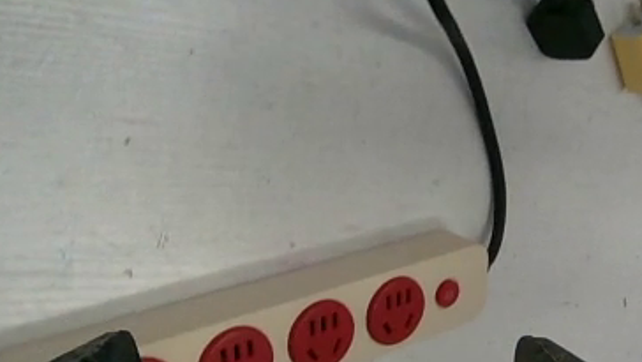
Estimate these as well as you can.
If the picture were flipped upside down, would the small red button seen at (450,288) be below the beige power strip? Yes.
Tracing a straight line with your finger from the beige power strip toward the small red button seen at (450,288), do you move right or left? Right.
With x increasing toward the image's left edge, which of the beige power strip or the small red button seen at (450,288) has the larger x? The beige power strip.
